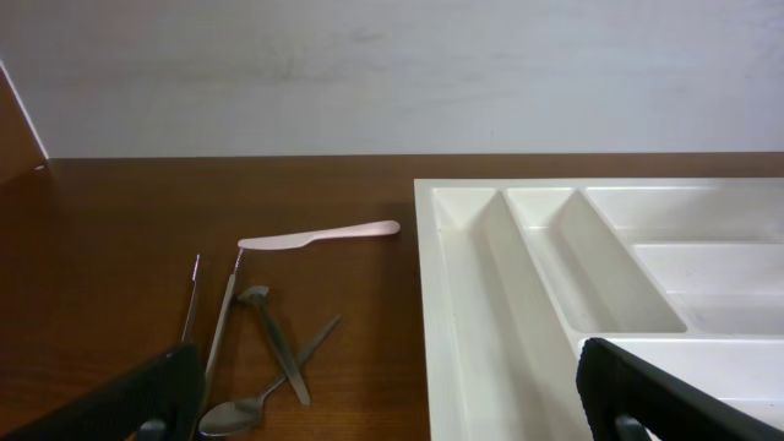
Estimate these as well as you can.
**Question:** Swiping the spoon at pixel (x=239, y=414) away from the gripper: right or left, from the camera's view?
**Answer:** left

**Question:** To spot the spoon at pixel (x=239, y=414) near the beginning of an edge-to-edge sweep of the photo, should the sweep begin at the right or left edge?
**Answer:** left

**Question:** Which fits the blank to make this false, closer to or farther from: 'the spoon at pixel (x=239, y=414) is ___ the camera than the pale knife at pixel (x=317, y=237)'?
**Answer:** farther from

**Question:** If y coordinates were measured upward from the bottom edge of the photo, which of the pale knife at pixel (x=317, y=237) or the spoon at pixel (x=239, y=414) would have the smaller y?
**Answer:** the spoon

